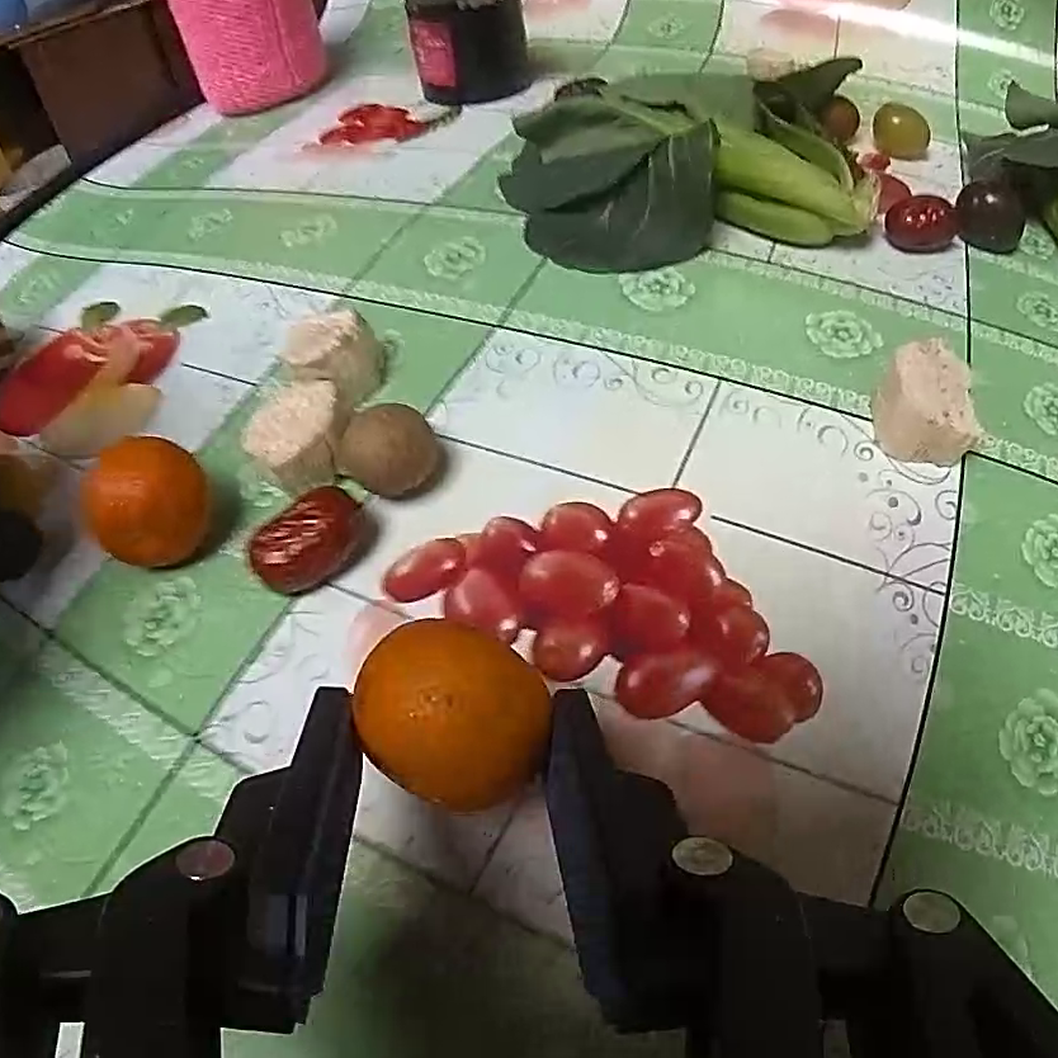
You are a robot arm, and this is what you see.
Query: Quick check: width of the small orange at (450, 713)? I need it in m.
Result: 0.030
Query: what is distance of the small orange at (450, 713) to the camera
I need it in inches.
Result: 4.1
